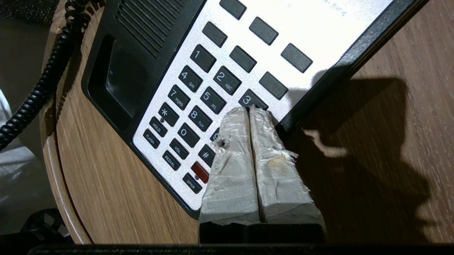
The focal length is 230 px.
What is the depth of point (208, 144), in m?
0.14
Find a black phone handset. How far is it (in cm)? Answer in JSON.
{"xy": [76, 17], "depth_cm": 20.2}
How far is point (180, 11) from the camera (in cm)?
12.6
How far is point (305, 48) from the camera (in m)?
0.10
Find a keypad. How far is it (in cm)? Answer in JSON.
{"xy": [227, 80], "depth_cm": 12.3}
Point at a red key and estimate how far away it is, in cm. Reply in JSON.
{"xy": [199, 170], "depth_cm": 14.6}
